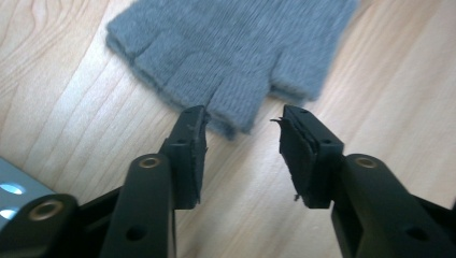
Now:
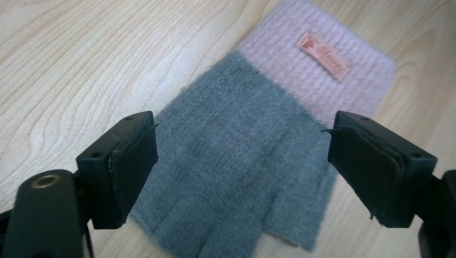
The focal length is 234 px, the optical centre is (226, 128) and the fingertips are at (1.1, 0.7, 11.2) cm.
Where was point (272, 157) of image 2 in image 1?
[278, 12]
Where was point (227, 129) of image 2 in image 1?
out of view
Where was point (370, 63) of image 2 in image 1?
out of view
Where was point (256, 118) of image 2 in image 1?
out of view
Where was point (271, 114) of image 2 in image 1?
out of view
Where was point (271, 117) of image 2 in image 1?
out of view
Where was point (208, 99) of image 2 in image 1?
out of view
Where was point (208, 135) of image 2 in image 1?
out of view
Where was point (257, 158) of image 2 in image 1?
[263, 11]
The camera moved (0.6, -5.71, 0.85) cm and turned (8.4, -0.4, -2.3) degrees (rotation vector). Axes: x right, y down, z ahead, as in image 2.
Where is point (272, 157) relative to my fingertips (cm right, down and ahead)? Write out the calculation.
Match in image 1: (278, 12)
Lens distortion: small
Without the rotation = (278, 12) rotated by (-8.4, 0.4, 2.3) degrees = (280, 54)
Shift in y = 54 - 157 = -103 px
Pixels from centre = 54 - 128 = -74 px
Depth = (focal length * move down - pixels from centre * move ahead) / shift = (234 * (-5.71) - (-74) * 0.85) / (-103) = (-1336.14 - (-62.9)) / (-103) = -1273.24 / (-103) = 12.4 cm
Right of the camera = (x - centre x) * depth / focal length = (272 - 226) * 12.4 / 234 = 2.4 cm
Down from the camera = (y - centre y) * depth / focal length = (157 - 128) * 12.4 / 234 = 1.5 cm
From the fingertips = (right, down, depth) - fingertips = (2.4, 1.5, 12.4) - (1.1, 0.7, 11.2) = (1.3, 0.8, 1.2) cm
Between the fingers? maybe
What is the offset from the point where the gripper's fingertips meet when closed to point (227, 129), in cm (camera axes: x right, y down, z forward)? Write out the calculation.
Match in image 1: out of view, so can't triangulate
Depth ~ 13.5 cm
Right of the camera = (x - centre x) * depth / focal length = (227 - 226) * 13.5 / 234 = 0.1 cm
Down from the camera = (y - centre y) * depth / focal length = (129 - 128) * 13.5 / 234 = 0.1 cm
From the fingertips = (right, down, depth) - fingertips = (0.1, 0.1, 13.5) - (1.1, 0.7, 11.2) = (-1.0, -0.6, 2.3) cm
Between the fingers? no
